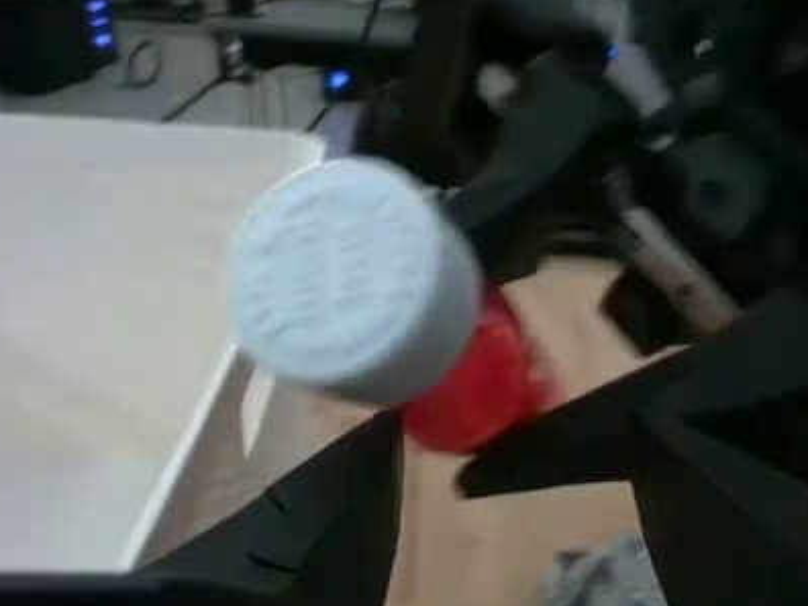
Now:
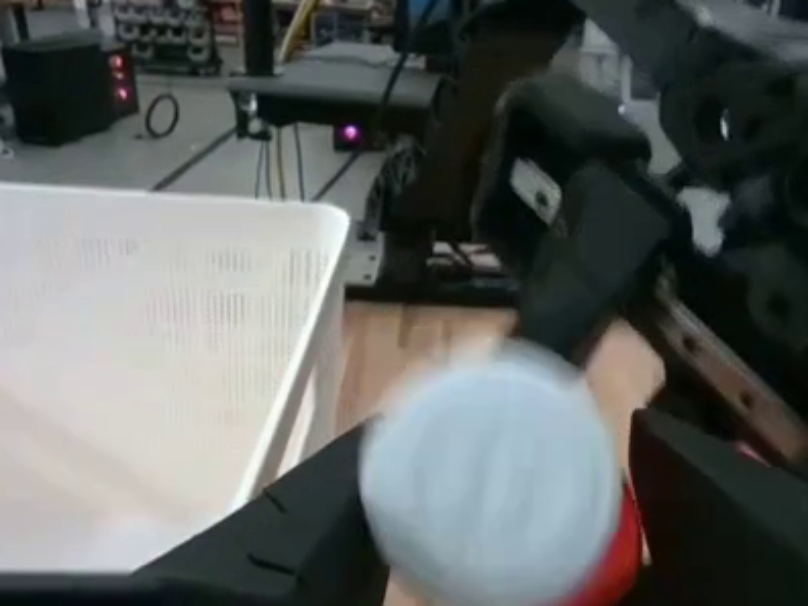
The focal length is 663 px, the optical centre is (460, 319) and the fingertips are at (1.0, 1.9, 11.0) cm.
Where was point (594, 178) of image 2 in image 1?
[543, 63]
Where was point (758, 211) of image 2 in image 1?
[707, 104]
